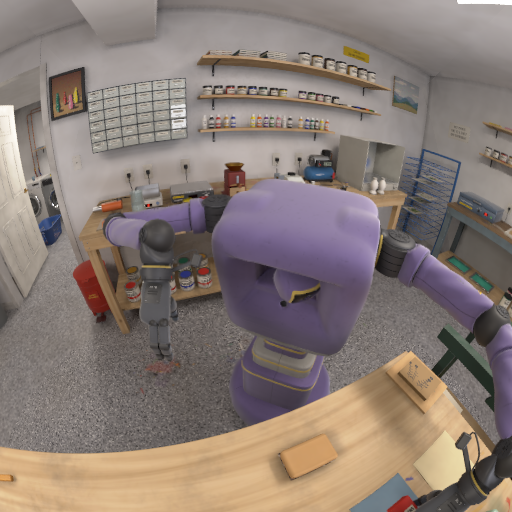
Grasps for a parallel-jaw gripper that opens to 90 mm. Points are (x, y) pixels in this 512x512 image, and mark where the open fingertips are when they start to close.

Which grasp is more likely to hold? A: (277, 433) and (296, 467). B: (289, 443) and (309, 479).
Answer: B

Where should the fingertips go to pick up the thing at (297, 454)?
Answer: [[298, 440], [316, 474]]

